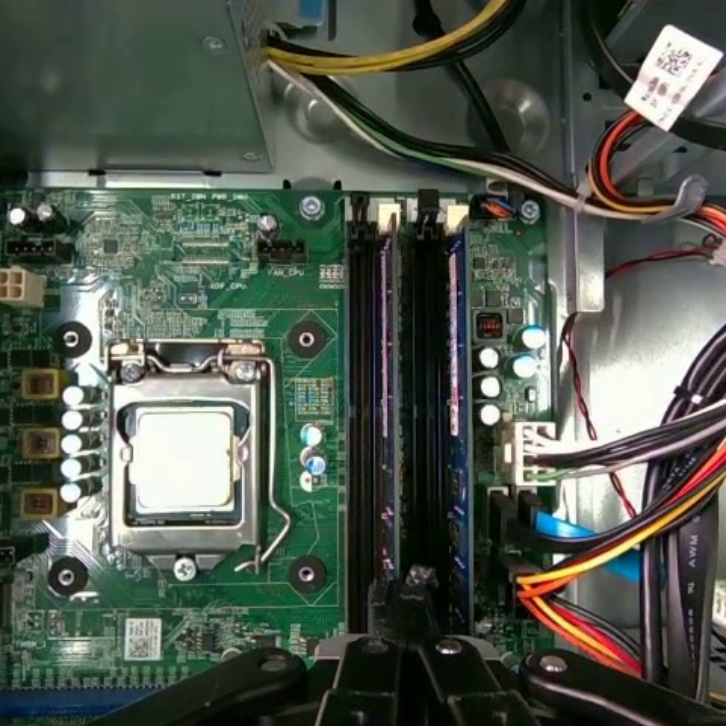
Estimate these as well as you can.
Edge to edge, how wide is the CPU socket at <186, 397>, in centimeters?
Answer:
Roughly 4.6 cm.
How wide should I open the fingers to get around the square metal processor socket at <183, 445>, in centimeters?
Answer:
Roughly 3.2 cm.
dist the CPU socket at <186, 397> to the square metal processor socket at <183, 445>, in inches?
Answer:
Roughly 0.6 in.
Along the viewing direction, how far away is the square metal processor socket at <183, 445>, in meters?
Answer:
Roughly 0.186 m.
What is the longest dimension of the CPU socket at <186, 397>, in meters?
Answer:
Roughly 0.067 m.
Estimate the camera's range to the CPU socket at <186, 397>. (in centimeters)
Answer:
Roughly 18.7 cm.
